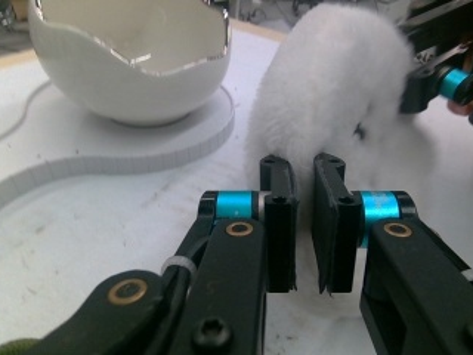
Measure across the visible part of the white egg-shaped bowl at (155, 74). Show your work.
Real size ~ 12.5 cm
Edge pixels: (40, 62), (228, 62)
Size in the image = 228 - 40 = 188 px
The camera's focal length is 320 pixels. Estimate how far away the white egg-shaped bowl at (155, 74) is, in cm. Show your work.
Distance = focal length * real size / size in the image = 320 * 12.5 / 188 = 21.3 cm
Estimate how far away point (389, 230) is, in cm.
7.4
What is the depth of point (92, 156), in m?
0.219
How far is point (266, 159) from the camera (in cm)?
11.9
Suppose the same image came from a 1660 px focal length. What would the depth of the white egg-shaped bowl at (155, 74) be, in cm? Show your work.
Distance = focal length * real size / size in the image = 1660 * 12.5 / 188 = 110.4 cm
